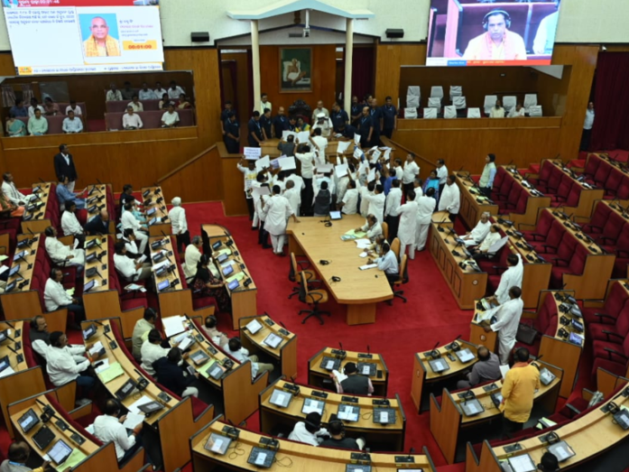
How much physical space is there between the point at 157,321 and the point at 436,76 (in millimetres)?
12932

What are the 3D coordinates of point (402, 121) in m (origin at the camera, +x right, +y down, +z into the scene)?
(2.36, -3.09, 15.97)

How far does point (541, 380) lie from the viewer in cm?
787

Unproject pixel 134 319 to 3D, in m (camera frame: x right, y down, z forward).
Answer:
(-2.85, 1.33, 9.42)

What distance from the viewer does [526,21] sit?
50.8 ft

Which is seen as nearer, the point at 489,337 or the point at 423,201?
the point at 489,337

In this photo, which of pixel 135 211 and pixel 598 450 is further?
pixel 135 211

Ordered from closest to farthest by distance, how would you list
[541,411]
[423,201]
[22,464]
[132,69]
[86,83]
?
[22,464]
[541,411]
[423,201]
[132,69]
[86,83]

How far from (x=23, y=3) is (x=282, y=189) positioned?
721 centimetres

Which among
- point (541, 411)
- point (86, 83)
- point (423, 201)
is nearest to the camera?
point (541, 411)

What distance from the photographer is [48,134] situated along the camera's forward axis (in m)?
14.5

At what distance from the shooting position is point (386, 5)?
15.2 m

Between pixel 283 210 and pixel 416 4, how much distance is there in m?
7.17

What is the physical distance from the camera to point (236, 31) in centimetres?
1468

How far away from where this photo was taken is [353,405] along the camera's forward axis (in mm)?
7350

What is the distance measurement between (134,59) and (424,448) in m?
11.6

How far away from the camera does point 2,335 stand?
27.2ft

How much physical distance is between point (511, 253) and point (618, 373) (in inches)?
126

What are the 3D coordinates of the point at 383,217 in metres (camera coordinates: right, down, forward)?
(1.51, -0.39, 12.90)

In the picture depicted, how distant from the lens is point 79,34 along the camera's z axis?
13.8 m

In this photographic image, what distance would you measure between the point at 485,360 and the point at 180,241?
700 cm

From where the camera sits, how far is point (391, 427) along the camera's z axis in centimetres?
705
